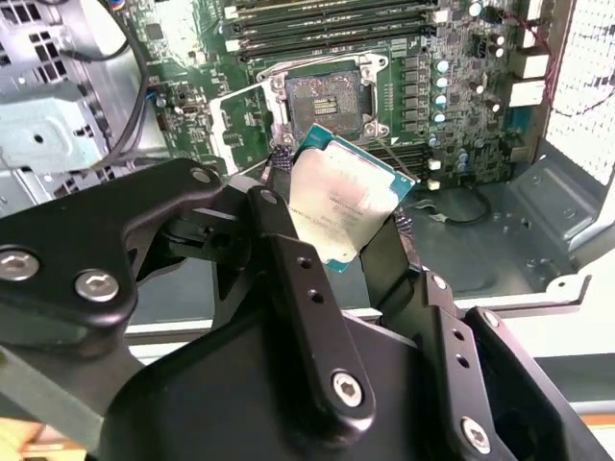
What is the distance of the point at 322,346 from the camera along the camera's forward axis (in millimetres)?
67

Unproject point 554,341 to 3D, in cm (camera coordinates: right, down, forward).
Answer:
(16.3, 7.4, 24.7)

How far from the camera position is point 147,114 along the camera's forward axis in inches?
13.21

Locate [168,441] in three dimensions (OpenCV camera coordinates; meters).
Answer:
(-0.018, 0.028, 0.050)

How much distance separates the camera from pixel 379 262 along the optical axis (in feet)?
0.47

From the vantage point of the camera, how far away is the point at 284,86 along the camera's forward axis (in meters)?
0.30

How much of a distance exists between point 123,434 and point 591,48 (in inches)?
11.67

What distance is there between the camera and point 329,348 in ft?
0.22

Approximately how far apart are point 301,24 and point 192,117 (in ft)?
0.38

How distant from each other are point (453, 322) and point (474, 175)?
0.930ft

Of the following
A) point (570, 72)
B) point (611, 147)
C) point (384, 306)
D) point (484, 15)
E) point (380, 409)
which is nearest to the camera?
point (380, 409)

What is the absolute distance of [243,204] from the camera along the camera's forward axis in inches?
4.37

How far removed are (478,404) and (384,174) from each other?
0.09 m

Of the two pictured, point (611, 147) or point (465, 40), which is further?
point (465, 40)

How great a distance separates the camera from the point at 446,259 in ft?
0.92

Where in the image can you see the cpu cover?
(241,124)

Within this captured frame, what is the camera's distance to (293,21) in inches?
10.85

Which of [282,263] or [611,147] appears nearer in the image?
[282,263]
